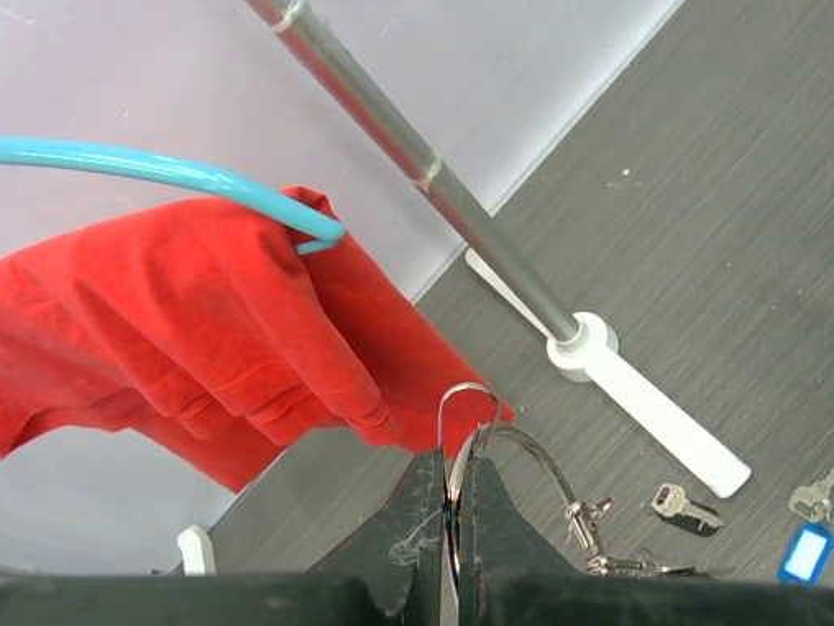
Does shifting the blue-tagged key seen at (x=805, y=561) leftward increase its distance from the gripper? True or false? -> false
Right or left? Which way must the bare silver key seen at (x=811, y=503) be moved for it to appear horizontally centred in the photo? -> left
